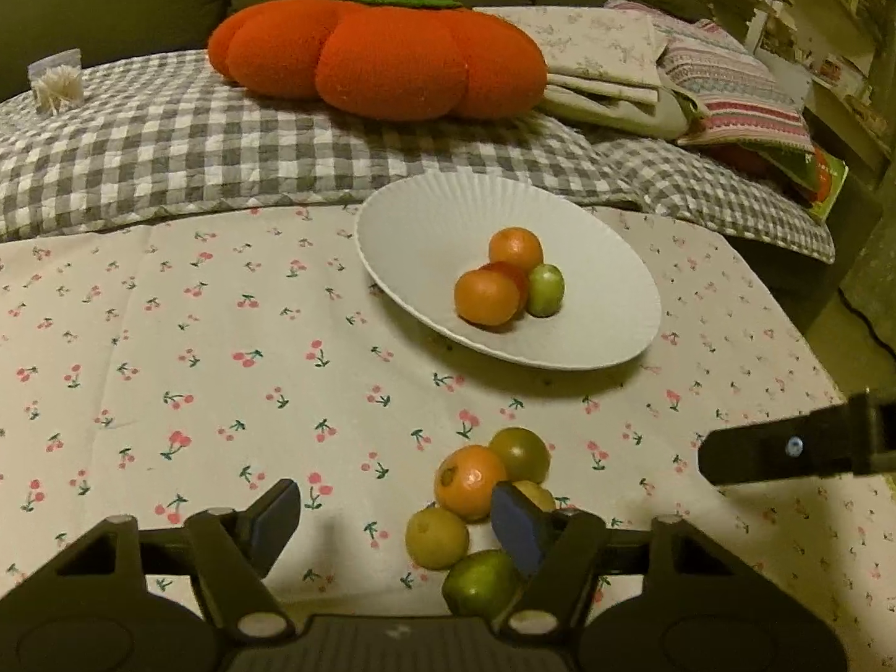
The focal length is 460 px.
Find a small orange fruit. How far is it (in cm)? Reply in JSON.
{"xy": [466, 477], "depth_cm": 19.4}
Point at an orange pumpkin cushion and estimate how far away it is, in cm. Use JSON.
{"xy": [388, 64], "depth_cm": 31.1}
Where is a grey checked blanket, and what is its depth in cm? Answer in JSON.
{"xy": [164, 139], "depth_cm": 32.2}
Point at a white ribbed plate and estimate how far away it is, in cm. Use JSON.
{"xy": [425, 228], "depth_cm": 32.6}
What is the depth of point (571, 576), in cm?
7.3
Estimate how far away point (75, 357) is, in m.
0.240
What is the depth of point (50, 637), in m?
0.045
